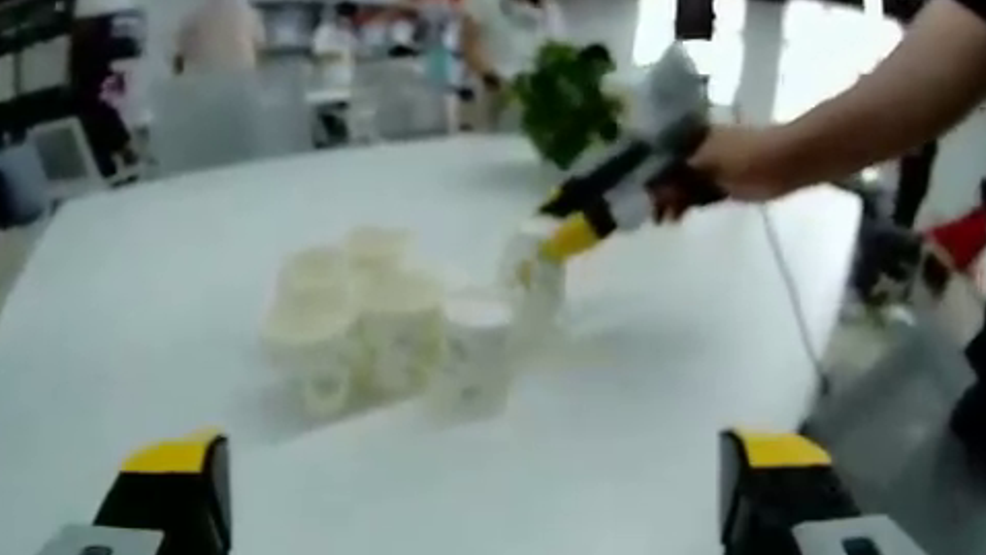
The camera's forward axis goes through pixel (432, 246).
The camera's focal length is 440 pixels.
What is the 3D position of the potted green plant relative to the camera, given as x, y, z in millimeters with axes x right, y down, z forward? (198, -257, 782)
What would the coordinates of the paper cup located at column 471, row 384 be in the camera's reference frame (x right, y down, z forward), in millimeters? (6, 96, 308)
